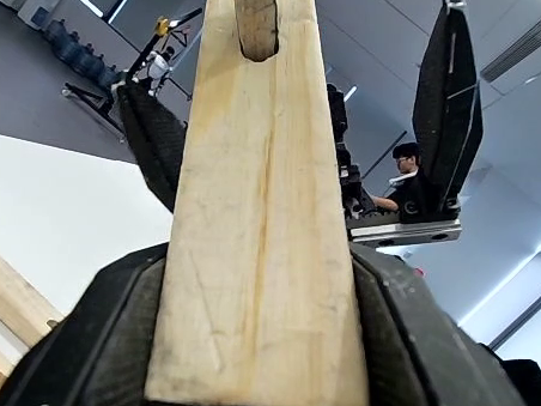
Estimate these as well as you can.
Taking pixel [394, 291] as the reference, pixel [235, 117] is farther away by 0.032 m.
The estimated depth of pixel [204, 317] from the camera is 0.069 m.
Relative to the camera, pixel [200, 374] sits at a depth of 0.063 m.
